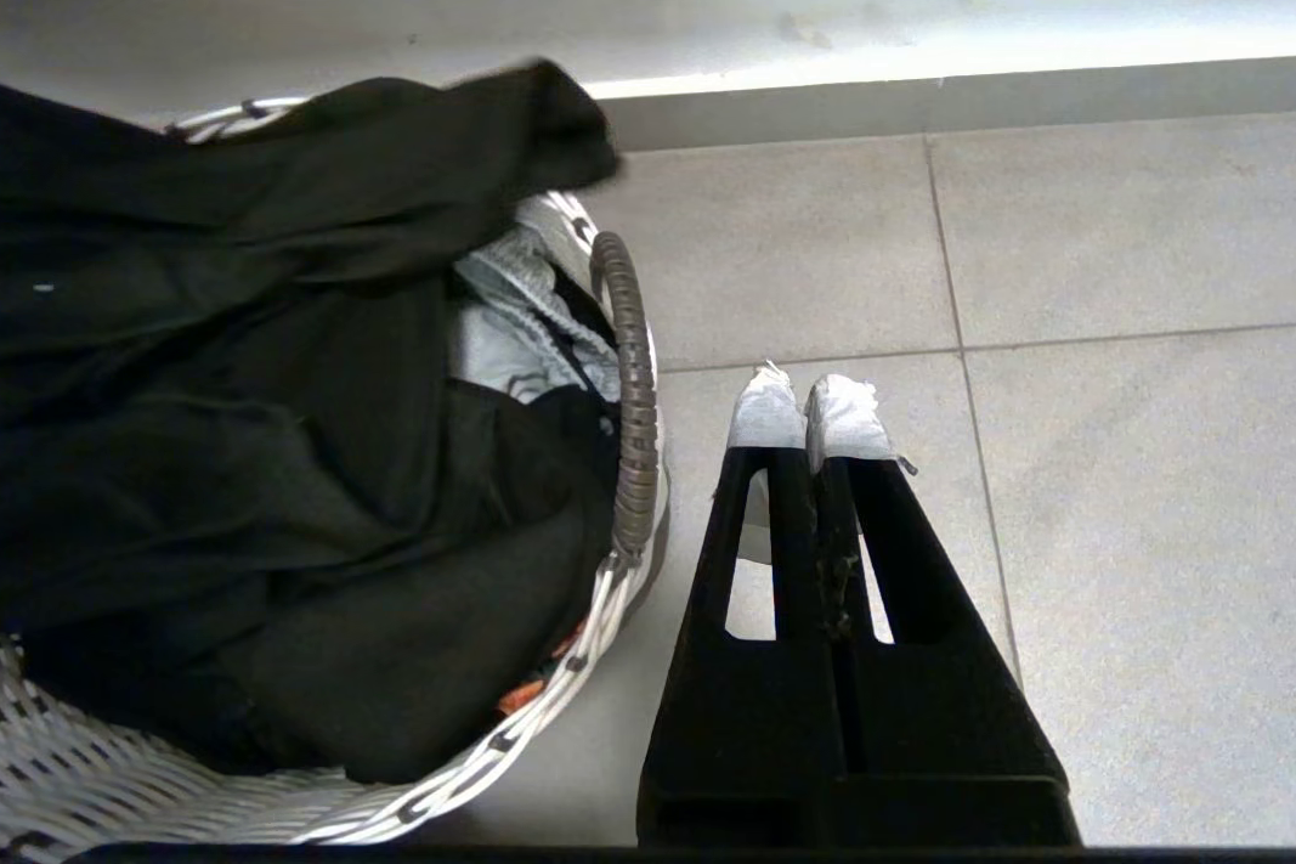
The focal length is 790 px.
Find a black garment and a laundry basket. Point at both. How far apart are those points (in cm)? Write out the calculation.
Black garment: at (281, 528), depth ≈ 33.6 cm
Laundry basket: at (71, 783), depth ≈ 31.2 cm
Offset across the image ≈ 12.2 cm
Depth offset = 33.6 - 31.2 = 2.4 cm
Distance = √(offset across the image² + depth offset²) = √(12.2² + 2.4²) = 12.4 cm
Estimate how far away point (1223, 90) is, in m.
0.72
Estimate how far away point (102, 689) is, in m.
0.32
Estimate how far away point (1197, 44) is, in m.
0.68
